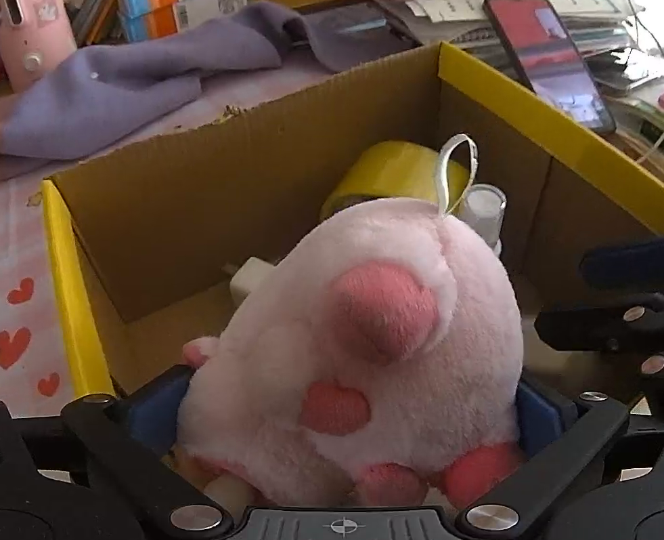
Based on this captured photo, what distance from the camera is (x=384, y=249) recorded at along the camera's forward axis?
0.099 m

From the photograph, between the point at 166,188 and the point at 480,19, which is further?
the point at 480,19

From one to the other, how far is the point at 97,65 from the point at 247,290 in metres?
0.300

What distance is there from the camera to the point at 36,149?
390mm

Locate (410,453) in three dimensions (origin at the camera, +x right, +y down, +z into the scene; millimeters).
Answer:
(17, 39, 103)

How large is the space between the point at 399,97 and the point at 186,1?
1.130 feet

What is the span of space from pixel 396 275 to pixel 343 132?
0.202 m

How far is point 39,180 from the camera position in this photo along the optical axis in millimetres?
411

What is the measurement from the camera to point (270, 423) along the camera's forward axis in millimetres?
104

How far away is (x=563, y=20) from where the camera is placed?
43.2 centimetres

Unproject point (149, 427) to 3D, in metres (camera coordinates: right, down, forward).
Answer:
(-0.039, 0.034, 0.100)

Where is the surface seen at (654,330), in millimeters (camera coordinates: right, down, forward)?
(90, 18, 121)

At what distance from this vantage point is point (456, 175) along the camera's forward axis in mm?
256

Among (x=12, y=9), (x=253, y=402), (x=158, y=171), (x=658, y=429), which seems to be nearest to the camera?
(x=658, y=429)

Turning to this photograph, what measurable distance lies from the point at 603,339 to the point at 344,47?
1.528ft

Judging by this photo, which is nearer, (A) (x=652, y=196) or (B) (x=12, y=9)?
(A) (x=652, y=196)

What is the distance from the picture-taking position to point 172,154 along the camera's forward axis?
9.42 inches

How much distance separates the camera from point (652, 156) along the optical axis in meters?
0.369

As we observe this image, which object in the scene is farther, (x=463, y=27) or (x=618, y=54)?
(x=618, y=54)

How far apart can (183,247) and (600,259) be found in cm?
21.6

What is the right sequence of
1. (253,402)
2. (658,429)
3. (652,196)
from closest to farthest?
(658,429), (253,402), (652,196)

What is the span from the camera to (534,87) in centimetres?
39.2

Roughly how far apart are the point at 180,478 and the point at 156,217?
209mm
